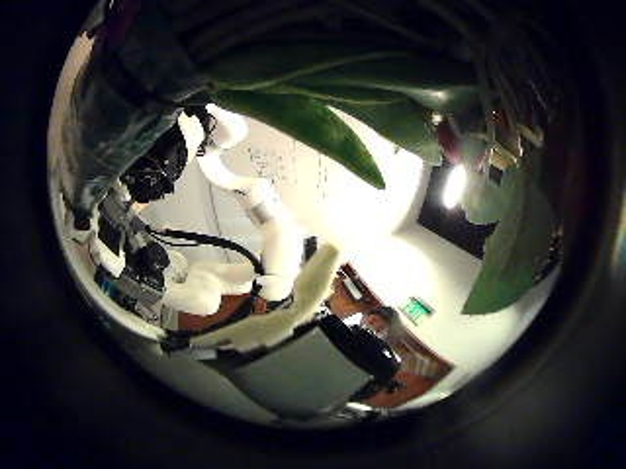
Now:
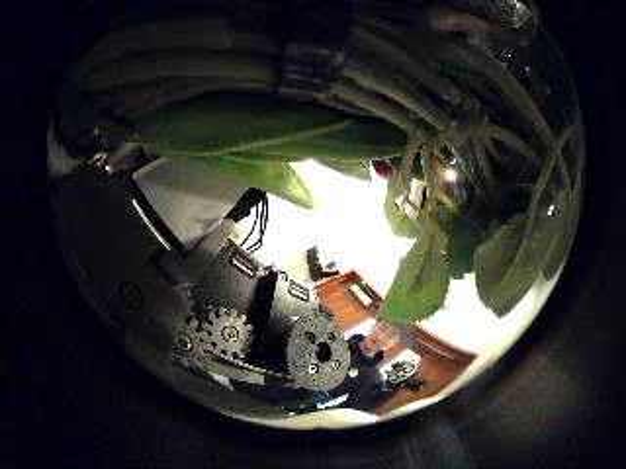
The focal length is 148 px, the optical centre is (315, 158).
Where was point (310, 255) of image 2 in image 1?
[309, 243]
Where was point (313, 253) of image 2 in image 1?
[313, 242]
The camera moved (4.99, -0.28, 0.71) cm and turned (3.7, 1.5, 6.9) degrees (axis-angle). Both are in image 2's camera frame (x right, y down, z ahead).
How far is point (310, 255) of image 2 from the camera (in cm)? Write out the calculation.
In image 1: (309, 243)
Lens distortion: too large to triangulate
Depth ≈ 93.2 cm
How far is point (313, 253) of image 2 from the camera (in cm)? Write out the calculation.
In image 1: (313, 242)
Lens distortion: too large to triangulate
Depth ≈ 94.4 cm
